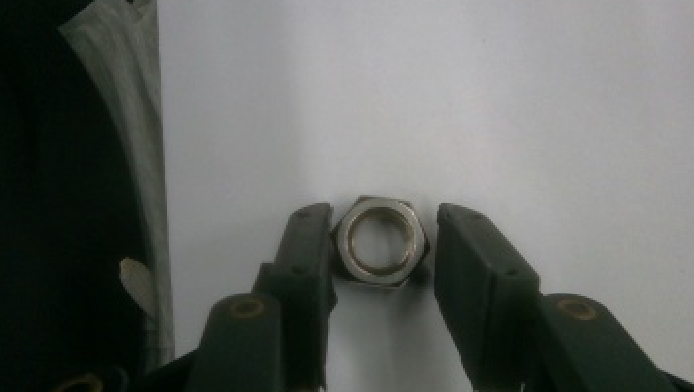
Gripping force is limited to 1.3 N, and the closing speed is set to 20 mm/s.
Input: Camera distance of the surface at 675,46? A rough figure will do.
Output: 117 mm
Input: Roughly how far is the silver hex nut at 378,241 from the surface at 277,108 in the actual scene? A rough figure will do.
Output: 46 mm
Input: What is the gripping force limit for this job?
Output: 1.3 N
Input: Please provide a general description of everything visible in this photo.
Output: A metallic hex nut lies between the two dark jaws of a gripper, which reach in from the bottom of the photo. Beneath them is a plain, pale surface. The left side of the view is mostly dark, with a strip of greyish material running along its edge.
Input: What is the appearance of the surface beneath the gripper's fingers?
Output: The surface is plain, smooth and whitish.
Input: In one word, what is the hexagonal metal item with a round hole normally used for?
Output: Fastening
